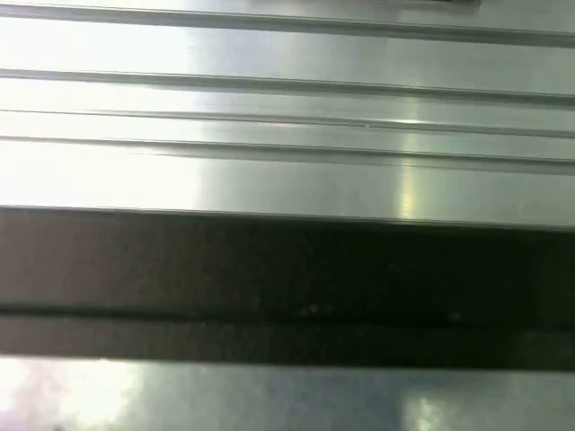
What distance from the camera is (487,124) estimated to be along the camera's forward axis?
0.201 metres

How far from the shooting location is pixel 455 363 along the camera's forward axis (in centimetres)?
17.8

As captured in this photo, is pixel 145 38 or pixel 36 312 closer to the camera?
pixel 36 312

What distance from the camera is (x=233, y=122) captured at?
201 mm

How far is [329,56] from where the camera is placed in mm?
204

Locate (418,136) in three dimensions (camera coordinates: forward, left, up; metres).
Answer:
(0.201, -0.075, 0.048)

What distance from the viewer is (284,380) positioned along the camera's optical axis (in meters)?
0.174

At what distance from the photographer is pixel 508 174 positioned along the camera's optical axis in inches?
7.67

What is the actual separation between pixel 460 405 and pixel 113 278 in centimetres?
18.6

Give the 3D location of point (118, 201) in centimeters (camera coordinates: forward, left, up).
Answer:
(19.0, 9.0, 1.0)

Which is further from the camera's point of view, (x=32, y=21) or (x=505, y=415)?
(x=32, y=21)

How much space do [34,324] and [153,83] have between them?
0.467ft

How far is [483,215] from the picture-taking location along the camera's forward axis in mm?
191

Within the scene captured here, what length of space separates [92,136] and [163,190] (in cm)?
5.1

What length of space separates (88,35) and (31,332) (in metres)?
0.166

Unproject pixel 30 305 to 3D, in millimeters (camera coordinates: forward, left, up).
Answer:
(178, 130, -43)

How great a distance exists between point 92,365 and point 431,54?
248 millimetres

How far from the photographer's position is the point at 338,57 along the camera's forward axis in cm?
20.4

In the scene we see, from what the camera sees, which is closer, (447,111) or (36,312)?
(36,312)

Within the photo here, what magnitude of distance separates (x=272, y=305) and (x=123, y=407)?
87 millimetres

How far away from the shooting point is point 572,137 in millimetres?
200
